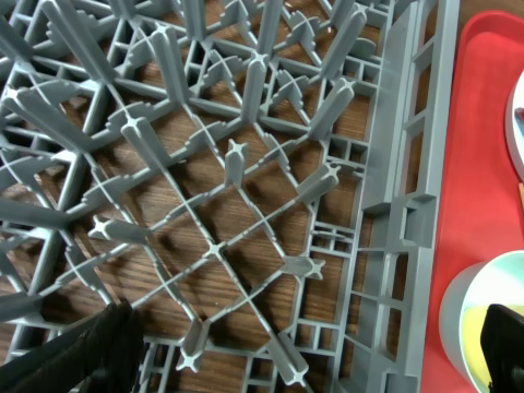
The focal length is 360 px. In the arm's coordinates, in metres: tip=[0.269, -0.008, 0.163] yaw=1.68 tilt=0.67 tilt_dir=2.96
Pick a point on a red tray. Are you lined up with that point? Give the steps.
Red tray: at (502, 39)
Where the gripper would land if it went straight down: (260, 285)
Gap right in the picture ≈ 0.232 m
Gap up in the picture ≈ 0.238 m
Picture right, in the arm's axes = (cos(yaw), sin(yaw)) = (cos(1.68), sin(1.68)) = (-0.109, 0.994)
Picture up, in the arm's axes = (-sin(yaw), cos(yaw)) = (-0.994, -0.109)
Move = gap right × picture right + gap up × picture up = 0.232 × (-0.109, 0.994) + 0.238 × (-0.994, -0.109) = (-0.262, 0.205) m
Target = tip + move = (0.269, -0.008) + (-0.262, 0.205) = (0.007, 0.197) m
Distance to move = √((-0.262)² + 0.205²) = 0.333 m
Lined up (within 0.02 m)? 0.333 ≥ 0.02, so no
